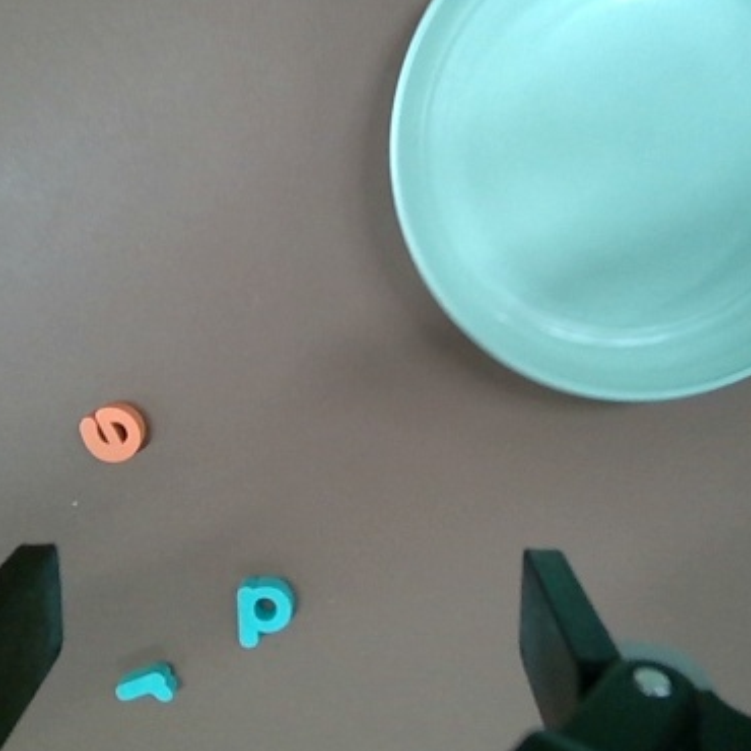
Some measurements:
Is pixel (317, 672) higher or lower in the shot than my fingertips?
lower
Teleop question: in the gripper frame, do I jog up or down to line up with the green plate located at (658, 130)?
up
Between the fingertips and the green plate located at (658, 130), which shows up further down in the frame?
the fingertips
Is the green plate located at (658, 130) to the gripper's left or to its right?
right
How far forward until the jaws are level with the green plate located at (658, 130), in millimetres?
160
